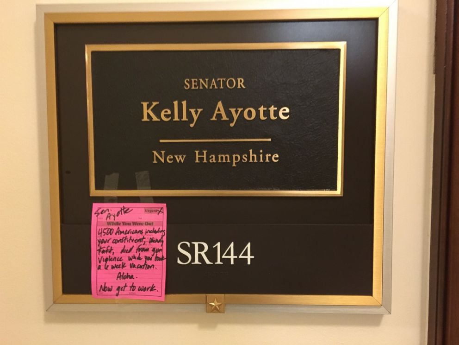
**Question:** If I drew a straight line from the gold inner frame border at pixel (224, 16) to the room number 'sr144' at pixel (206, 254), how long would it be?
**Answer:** 12.1 inches

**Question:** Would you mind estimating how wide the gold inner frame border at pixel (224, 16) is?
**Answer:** 17.1 inches

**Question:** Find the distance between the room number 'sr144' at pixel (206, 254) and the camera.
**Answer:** 20.7 inches

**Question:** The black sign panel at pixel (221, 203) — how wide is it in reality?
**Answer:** 17.2 inches

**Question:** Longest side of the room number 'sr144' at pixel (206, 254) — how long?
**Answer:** 3.9 inches

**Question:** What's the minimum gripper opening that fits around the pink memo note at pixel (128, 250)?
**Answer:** 3.9 inches

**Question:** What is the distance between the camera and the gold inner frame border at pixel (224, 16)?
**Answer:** 19.5 inches

